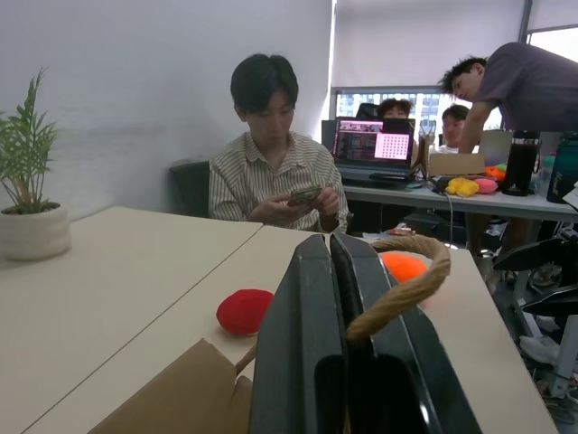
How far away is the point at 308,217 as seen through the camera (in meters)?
1.017

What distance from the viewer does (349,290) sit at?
0.070m

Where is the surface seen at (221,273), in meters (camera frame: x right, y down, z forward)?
(-0.106, 0.087, 0.574)

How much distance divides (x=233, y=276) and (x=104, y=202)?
1.790 feet

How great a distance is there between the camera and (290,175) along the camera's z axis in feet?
3.485

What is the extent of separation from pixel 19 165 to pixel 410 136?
1.220 m

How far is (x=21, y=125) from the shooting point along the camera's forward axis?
0.593 metres

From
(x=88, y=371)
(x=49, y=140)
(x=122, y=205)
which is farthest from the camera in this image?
(x=122, y=205)

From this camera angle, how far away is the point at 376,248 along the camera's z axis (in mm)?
99

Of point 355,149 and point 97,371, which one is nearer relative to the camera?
point 97,371

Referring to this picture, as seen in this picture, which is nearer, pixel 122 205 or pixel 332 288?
pixel 332 288

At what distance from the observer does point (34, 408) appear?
1.007 feet

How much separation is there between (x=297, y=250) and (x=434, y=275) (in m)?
0.031

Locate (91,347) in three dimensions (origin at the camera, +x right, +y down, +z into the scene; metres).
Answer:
(-0.216, 0.141, 0.391)

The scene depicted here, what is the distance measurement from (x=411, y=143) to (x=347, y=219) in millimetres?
468

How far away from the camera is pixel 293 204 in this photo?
0.940 metres

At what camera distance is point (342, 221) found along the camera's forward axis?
3.551ft

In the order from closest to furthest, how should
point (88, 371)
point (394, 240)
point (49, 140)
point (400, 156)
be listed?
point (394, 240) → point (88, 371) → point (49, 140) → point (400, 156)

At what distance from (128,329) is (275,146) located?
0.714 meters

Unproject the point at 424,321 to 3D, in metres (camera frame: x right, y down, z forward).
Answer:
(0.025, 0.018, 0.064)

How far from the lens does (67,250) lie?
0.637 meters

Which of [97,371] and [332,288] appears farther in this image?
[97,371]

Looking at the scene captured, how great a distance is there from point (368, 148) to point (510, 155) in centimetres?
50.0
